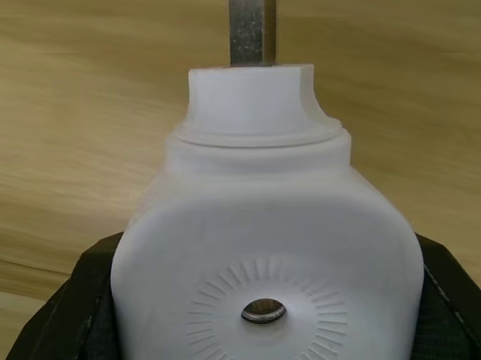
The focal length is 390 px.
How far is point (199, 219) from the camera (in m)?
0.065
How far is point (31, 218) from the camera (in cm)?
12.9
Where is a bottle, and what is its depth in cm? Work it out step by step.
Pixel: (266, 271)
Edge pixels: (158, 175), (421, 283)
Size in the image = √((421 - 158)² + (283 - 175)²) = 284 px
Physical size ≈ 5.4 cm
Distance = focal length × physical size / size in the image = 390 × 5.4 / 284 = 7.4 cm
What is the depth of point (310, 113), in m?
0.068
